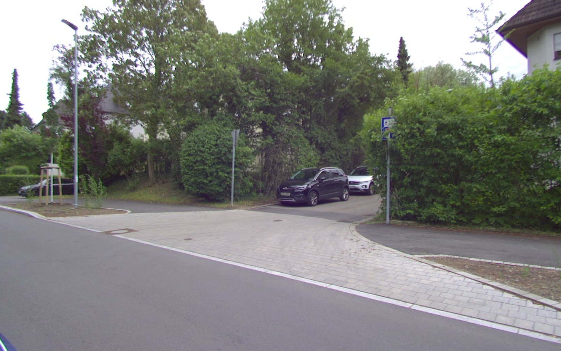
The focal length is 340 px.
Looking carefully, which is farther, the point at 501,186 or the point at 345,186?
the point at 345,186

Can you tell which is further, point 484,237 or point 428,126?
point 428,126

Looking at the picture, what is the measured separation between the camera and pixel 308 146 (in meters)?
18.0

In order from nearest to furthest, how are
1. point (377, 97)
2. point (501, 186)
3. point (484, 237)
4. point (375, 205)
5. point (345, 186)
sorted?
1. point (484, 237)
2. point (501, 186)
3. point (375, 205)
4. point (345, 186)
5. point (377, 97)

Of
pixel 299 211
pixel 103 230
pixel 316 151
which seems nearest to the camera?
pixel 103 230

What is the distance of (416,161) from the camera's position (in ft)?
30.0

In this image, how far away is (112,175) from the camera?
24935 mm

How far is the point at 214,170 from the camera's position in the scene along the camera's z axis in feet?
47.9

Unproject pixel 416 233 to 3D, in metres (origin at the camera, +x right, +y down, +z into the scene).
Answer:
(3.16, 1.31, 8.11)

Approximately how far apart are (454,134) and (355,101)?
35.4 feet

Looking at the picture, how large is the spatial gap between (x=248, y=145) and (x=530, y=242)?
1147 cm

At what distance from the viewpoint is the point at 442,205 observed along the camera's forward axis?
354 inches

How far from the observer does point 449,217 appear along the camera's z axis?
8.70 metres

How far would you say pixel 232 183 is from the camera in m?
14.9

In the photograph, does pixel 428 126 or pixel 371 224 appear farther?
pixel 371 224

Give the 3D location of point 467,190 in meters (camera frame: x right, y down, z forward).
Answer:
(4.66, 0.36, 8.70)

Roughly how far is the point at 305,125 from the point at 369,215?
350 inches

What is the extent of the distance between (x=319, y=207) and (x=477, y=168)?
6.97m

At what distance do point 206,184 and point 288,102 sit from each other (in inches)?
227

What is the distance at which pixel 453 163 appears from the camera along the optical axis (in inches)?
349

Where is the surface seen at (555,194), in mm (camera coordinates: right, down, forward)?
(5955, 398, 7584)

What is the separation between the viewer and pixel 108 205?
17.1m

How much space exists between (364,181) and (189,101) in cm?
1007
